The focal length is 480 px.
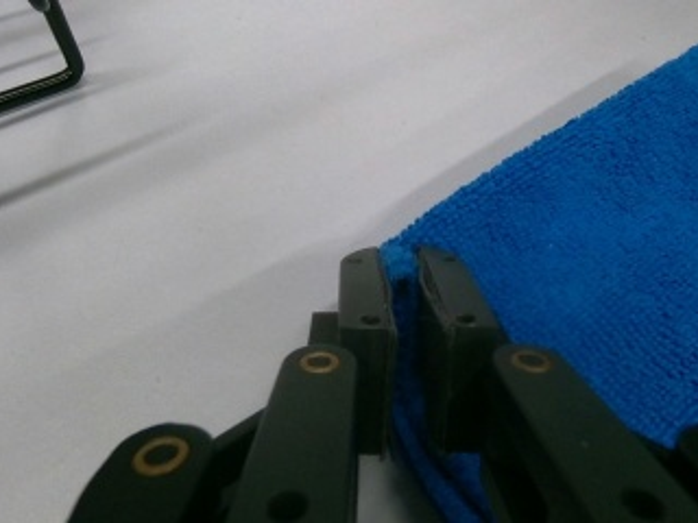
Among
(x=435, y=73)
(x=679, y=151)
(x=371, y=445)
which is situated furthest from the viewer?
(x=435, y=73)

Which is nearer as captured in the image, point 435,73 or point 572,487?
point 572,487

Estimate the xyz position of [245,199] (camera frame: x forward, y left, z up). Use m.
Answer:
(0.124, 0.027, 0.016)

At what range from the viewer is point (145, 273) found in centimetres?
11.2

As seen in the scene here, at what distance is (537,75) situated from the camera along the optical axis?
0.159 metres

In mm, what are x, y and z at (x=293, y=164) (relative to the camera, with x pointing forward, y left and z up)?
(130, 15, 27)

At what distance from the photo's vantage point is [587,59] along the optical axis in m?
0.166

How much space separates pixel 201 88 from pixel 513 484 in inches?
4.99

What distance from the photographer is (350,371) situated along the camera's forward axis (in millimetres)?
64

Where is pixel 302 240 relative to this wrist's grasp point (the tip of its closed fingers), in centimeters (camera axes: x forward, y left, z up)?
(0.8, 2.2, 1.3)

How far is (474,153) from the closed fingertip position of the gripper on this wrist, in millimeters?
56

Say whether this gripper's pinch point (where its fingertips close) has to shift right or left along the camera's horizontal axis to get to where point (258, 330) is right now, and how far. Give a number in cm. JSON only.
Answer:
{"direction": "left", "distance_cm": 3.1}

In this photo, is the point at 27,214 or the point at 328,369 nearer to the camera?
the point at 328,369

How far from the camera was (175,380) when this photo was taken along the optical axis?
10.3 cm

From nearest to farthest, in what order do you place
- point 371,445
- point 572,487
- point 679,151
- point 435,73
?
point 572,487
point 371,445
point 679,151
point 435,73

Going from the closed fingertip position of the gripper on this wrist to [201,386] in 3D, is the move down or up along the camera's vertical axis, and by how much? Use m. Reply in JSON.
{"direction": "down", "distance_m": 0.020}

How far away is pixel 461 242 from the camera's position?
0.331ft

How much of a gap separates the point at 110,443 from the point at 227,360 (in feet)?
0.092

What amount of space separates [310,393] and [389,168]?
8.7 cm

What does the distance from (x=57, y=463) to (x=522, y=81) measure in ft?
0.543

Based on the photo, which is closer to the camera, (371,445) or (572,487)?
(572,487)

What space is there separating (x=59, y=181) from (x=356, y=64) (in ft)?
0.301

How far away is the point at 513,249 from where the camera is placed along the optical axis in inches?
4.03

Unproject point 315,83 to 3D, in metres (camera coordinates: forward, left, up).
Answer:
(0.144, 0.010, 0.054)

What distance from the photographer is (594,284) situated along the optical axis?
102mm

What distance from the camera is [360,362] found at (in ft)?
0.238

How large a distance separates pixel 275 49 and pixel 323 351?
114 mm
